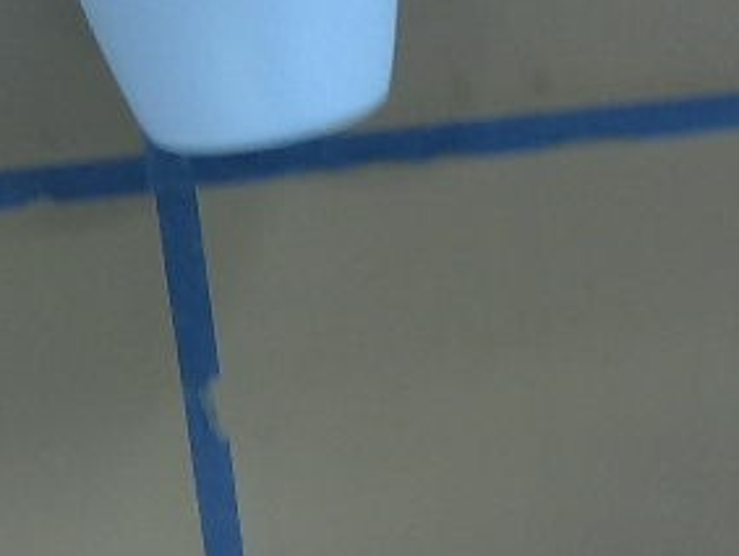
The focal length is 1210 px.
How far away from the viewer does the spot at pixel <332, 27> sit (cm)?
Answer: 23.5 centimetres
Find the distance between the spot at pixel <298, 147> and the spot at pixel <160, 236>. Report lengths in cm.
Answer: 4.0 centimetres
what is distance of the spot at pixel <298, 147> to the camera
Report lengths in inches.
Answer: 11.6 inches
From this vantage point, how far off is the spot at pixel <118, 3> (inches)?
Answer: 8.8 inches
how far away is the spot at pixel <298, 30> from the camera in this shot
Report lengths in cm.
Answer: 23.1 centimetres
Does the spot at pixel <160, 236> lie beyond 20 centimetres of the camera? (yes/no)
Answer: Yes
